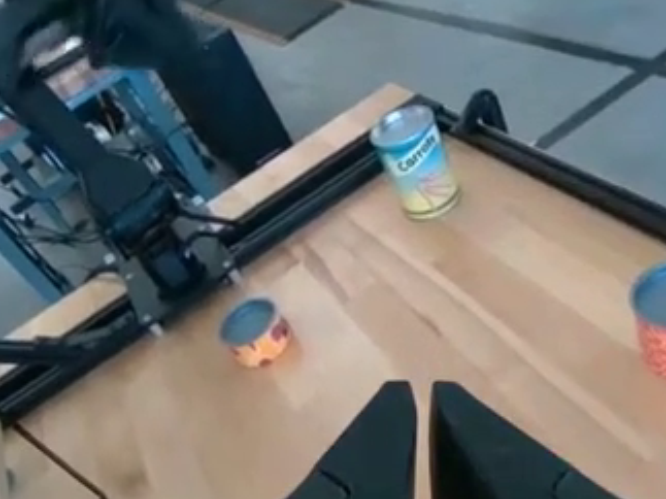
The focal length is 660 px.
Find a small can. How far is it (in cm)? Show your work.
Pixel: (407, 135)
Edges: (394, 112), (443, 212)
Span in the image = √((443 − 394)² + (212 − 112)²) = 111 px
Actual span ≈ 11.6 cm
Depth = focal length × actual span ÷ span in the image = 660 × 11.6 ÷ 111 = 69.0 cm
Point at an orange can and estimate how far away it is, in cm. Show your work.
Pixel: (254, 326)
Edges: (232, 350), (279, 314)
Span in the image = √((279 − 232)² + (350 − 314)²) = 59 px
Actual span ≈ 5.7 cm
Depth = focal length × actual span ÷ span in the image = 660 × 5.7 ÷ 59 = 63.8 cm
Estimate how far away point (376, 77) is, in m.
3.15
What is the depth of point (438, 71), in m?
2.95
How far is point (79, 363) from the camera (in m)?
0.75
